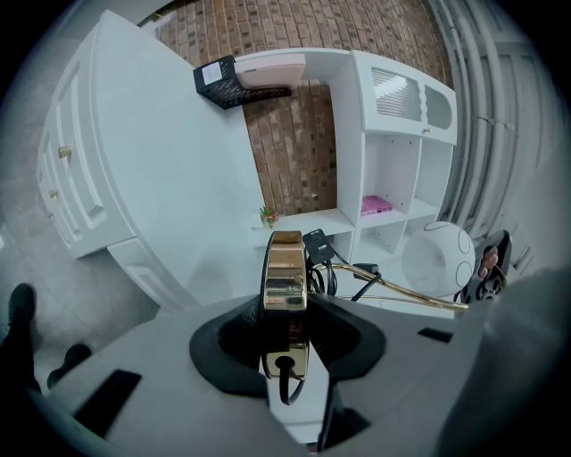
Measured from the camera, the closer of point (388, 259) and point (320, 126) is point (320, 126).
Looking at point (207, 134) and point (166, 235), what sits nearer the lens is point (166, 235).
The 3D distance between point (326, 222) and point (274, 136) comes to 0.537 m.
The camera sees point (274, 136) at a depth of 0.636 m.
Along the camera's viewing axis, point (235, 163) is 0.578 m out.
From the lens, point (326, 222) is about 0.671 m away.
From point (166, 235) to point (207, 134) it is 0.359 m.
